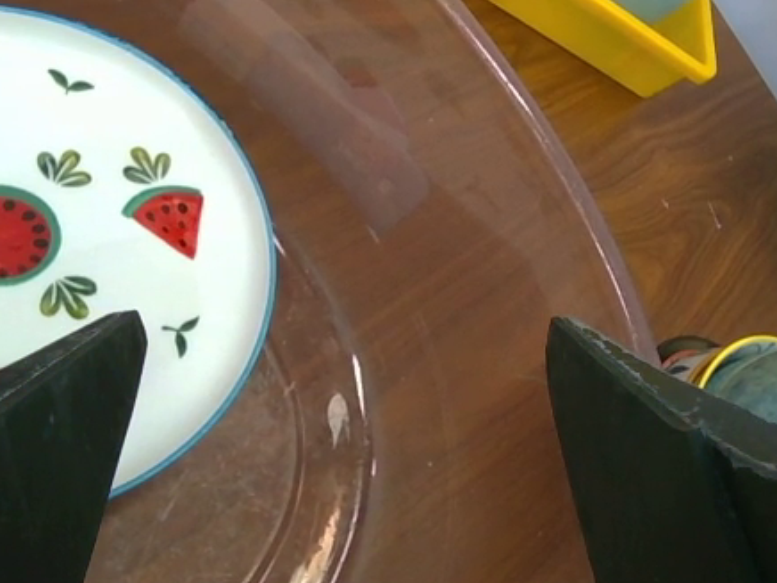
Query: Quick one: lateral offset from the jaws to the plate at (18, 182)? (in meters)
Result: Left: 0.136 m
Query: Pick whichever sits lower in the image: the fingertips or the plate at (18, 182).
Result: The fingertips
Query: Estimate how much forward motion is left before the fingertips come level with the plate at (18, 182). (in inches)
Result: 4.5 in
